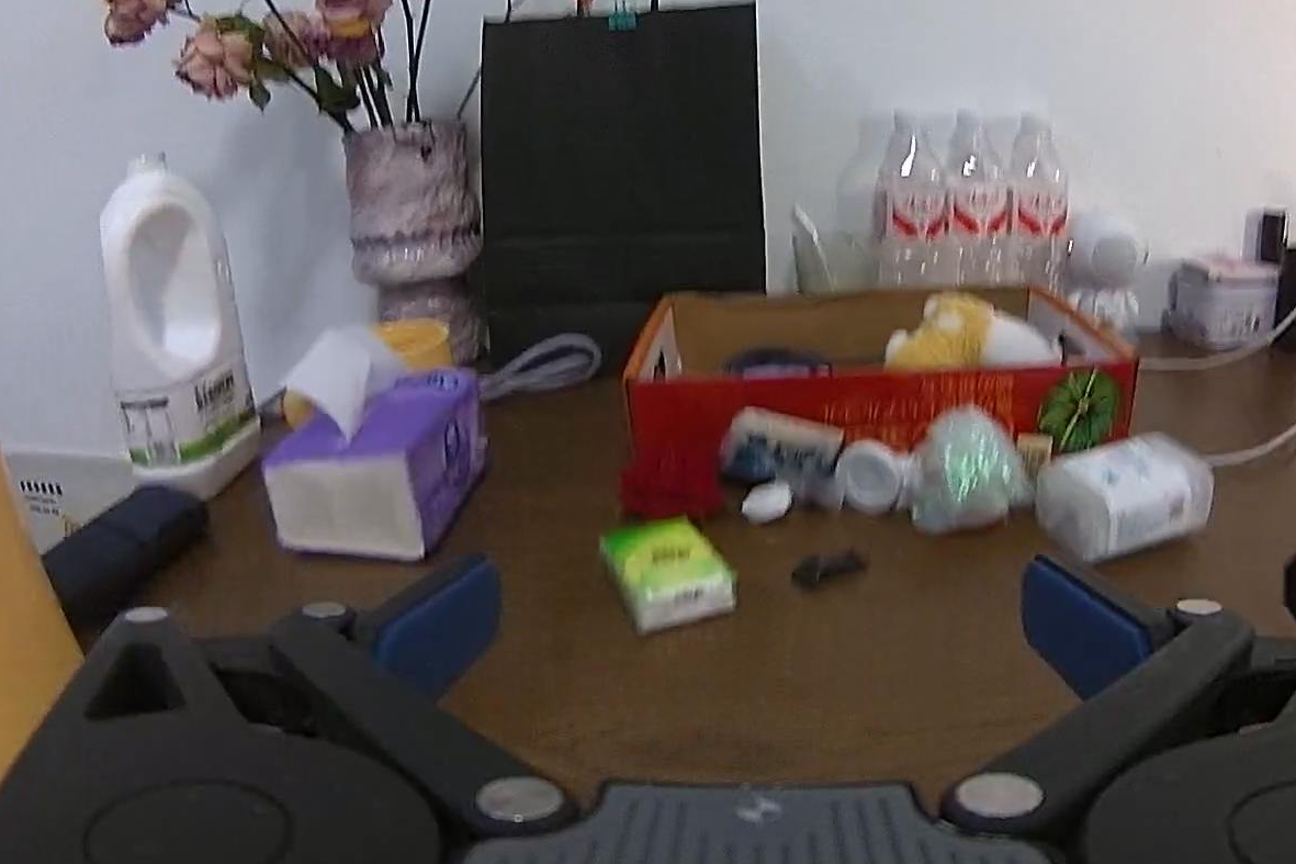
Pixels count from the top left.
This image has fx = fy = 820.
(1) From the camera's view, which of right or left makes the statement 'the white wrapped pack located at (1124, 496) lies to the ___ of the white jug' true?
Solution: right
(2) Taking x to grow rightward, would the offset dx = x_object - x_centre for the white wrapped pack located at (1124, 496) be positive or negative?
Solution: positive
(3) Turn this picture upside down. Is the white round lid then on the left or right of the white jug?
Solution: left
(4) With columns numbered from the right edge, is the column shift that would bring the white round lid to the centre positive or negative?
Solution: positive
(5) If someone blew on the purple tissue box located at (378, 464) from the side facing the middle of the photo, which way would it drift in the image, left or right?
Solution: left
